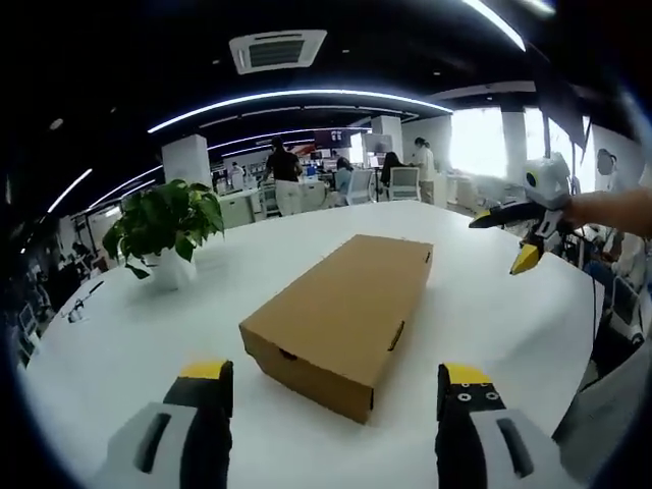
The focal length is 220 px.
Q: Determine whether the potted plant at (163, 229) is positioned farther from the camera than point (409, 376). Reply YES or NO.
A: YES.
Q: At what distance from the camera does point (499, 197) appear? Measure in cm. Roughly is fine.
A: 316 cm.
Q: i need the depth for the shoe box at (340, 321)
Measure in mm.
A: 207 mm.
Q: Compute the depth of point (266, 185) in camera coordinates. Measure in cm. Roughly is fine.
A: 274 cm.
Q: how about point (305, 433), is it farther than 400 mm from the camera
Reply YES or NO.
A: NO.
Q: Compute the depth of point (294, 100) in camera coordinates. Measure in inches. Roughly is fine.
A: 142 in.
